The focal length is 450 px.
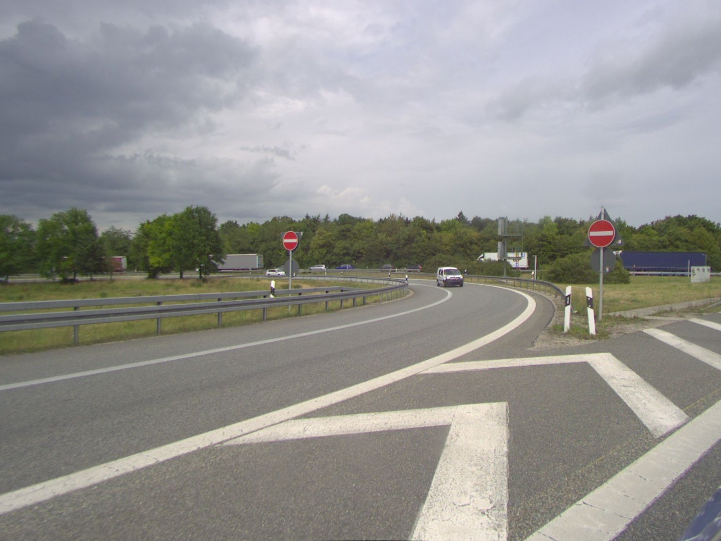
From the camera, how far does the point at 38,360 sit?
7.88m

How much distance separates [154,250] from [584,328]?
81780 mm

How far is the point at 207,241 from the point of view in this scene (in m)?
74.5

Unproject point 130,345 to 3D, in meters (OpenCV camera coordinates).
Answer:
(-4.86, 1.52, 9.62)

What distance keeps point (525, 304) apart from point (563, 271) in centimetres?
3055

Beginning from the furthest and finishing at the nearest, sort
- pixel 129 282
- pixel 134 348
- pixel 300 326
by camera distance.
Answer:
pixel 129 282, pixel 300 326, pixel 134 348

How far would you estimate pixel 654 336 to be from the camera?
9.29 m

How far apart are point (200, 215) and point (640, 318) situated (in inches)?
2883

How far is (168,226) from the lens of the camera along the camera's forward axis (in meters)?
77.7

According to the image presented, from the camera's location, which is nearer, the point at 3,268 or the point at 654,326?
the point at 654,326

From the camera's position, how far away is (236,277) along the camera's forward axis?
80.2m

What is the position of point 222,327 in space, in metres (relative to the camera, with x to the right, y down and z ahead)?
(-3.81, 1.53, 12.51)

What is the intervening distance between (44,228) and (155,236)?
21.0 m

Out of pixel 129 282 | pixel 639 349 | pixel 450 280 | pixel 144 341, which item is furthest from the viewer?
pixel 129 282

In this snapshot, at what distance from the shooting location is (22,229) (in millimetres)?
80485

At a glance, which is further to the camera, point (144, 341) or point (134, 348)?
point (144, 341)

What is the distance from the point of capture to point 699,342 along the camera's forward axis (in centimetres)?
851

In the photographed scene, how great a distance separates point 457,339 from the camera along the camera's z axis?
9.20m

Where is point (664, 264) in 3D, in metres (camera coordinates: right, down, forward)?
(49.01, -0.93, 70.63)

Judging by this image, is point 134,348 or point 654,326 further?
point 654,326

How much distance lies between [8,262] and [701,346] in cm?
9636

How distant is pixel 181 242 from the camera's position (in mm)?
74068

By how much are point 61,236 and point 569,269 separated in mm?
83124
